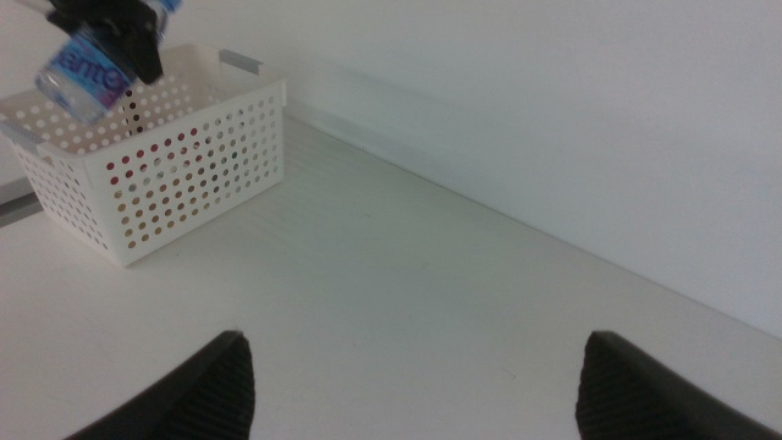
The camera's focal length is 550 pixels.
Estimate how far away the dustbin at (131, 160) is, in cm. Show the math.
True span ≈ 28.7 cm
Edges: (33, 190), (282, 116)
Apparent span = √((282 - 33)² + (190 - 116)²) = 260 px
Depth = focal length × true span / apparent span = 550 × 28.7 / 260 = 60.7 cm
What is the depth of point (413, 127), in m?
0.726
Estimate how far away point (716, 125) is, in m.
0.488
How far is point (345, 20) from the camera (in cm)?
72.0
